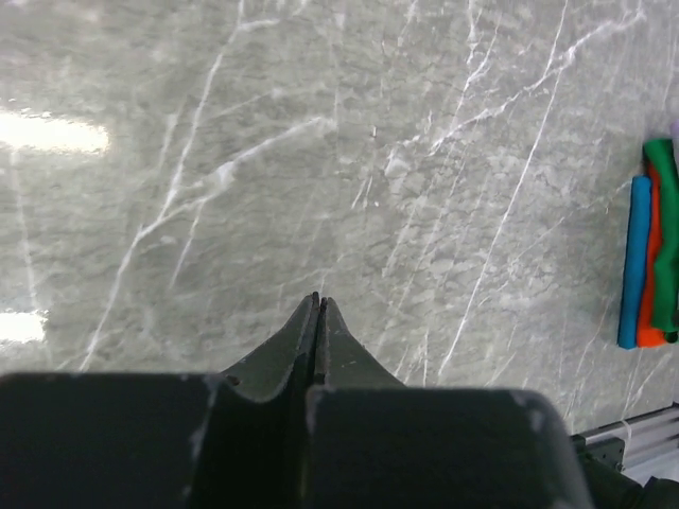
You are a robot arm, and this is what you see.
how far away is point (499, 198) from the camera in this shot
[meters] 0.40 m from the camera.
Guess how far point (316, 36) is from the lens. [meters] Somewhere near 0.29 m.
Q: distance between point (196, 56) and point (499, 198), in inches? Close to 11 in.
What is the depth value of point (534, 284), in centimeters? That's 44 cm.
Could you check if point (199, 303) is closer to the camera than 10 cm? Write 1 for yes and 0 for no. 0
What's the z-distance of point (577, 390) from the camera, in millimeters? That's 505 mm.
